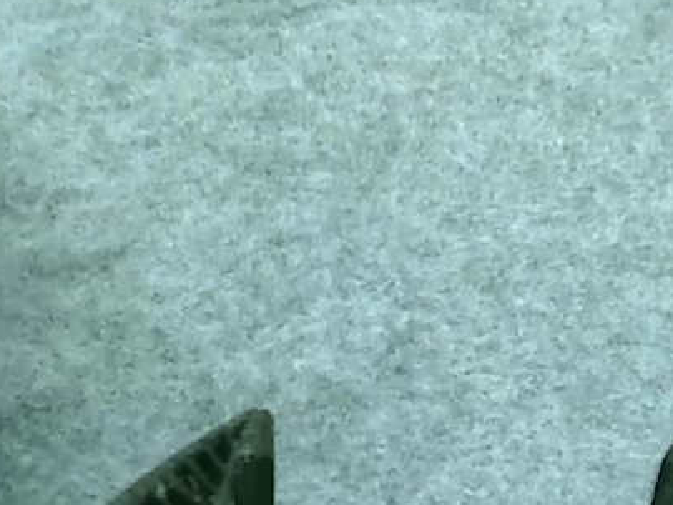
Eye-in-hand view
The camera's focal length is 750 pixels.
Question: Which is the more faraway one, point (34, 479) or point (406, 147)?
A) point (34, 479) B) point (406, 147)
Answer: B)

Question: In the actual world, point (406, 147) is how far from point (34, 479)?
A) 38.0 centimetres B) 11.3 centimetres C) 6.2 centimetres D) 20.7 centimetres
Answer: B)

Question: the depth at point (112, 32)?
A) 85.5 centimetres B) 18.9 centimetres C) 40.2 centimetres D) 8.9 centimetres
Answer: B)

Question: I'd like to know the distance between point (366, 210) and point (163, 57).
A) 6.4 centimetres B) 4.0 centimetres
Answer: A)

